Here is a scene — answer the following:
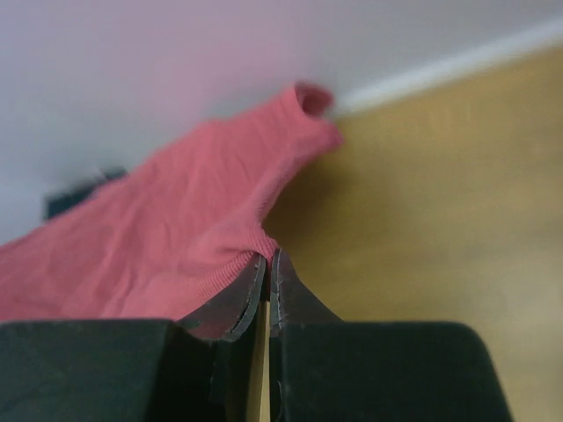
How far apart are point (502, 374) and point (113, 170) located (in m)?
0.735

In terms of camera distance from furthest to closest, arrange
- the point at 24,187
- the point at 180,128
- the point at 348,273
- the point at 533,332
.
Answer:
the point at 24,187
the point at 180,128
the point at 348,273
the point at 533,332

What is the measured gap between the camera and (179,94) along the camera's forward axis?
0.506 meters

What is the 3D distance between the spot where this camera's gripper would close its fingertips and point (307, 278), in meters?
0.371

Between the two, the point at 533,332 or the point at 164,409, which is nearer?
the point at 164,409

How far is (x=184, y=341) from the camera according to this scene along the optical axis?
38 millimetres

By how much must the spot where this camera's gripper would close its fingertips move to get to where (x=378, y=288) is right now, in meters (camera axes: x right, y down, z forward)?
(0.131, 0.080, 0.307)

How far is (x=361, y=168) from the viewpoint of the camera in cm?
52.0

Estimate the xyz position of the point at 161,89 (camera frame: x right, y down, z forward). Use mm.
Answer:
(-174, -177, 493)

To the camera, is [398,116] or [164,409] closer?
[164,409]

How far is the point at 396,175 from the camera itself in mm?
491

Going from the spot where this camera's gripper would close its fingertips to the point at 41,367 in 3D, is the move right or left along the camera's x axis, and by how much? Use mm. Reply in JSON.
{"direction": "left", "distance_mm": 17}

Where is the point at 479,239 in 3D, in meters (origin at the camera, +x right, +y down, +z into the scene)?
(0.236, 0.031, 0.415)

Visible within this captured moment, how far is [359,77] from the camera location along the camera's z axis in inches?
18.99

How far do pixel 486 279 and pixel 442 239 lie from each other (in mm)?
66

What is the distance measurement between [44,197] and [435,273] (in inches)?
33.46

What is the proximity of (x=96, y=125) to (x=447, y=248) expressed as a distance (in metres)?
0.563

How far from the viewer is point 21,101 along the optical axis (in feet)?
1.669

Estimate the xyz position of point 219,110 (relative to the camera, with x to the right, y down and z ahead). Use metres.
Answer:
(-0.099, -0.161, 0.542)

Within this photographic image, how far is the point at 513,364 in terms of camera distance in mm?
364

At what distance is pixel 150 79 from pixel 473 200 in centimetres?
45.4

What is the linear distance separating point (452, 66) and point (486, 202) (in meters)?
0.192

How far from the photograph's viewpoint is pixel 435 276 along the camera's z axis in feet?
1.397

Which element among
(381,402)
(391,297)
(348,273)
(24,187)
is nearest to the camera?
(381,402)

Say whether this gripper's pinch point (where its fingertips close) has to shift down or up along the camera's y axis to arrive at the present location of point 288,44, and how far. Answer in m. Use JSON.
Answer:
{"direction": "up", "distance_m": 0.227}

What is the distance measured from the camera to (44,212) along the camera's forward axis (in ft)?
2.635

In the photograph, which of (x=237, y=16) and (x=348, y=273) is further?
(x=348, y=273)
